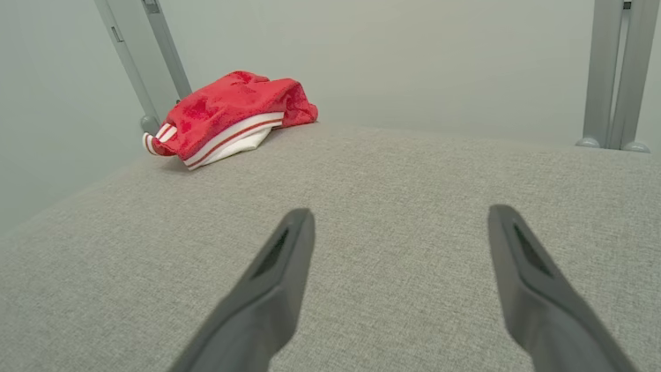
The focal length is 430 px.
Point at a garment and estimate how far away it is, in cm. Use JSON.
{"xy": [219, 123], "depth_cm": 48.3}
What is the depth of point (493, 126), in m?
0.75
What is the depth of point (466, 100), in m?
0.76
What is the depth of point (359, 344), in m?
0.24
